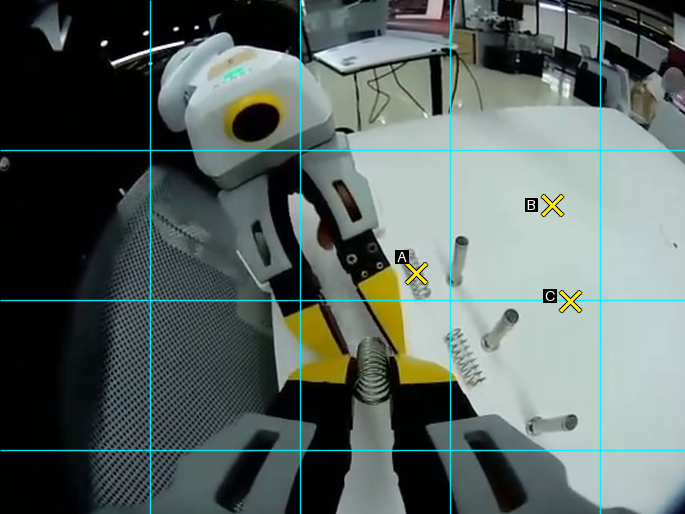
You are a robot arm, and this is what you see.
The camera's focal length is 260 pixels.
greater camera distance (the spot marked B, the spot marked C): spot marked B
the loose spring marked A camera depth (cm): 24.6
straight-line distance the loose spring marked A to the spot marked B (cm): 22.1
